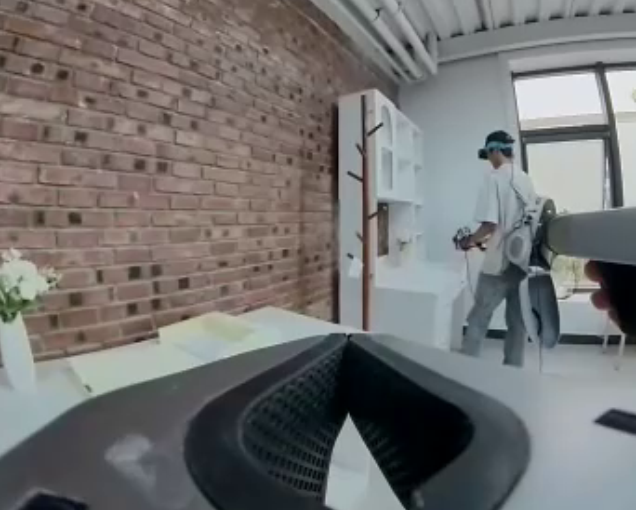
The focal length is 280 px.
<question>The spot at pixel (188, 187) and the spot at pixel (235, 228): which is further from the camera? Answer in a sentence.</question>
<answer>That would be the spot at pixel (235, 228).</answer>
<question>Give me the range from the camera to the spot at pixel (231, 257). Answer in a sentence.</question>
<answer>It's about 115.1 centimeters away.</answer>
<question>how far away is the spot at pixel (196, 69) from the camera in this shot
Tell me briefly.</question>
<answer>Roughly 88.4 centimeters from the viewpoint.</answer>
<question>Find the depth of the spot at pixel (497, 190). Tell me briefly.</question>
<answer>Close to 139.1 centimeters.</answer>
<question>How far away from the viewer does the spot at pixel (283, 134) sit? Answer in a sentence.</question>
<answer>The depth is 130.5 centimeters.</answer>
<question>How far into the scene is the spot at pixel (491, 188), counting from the camera? Answer in a sentence.</question>
<answer>Its depth is about 140.5 centimeters.</answer>
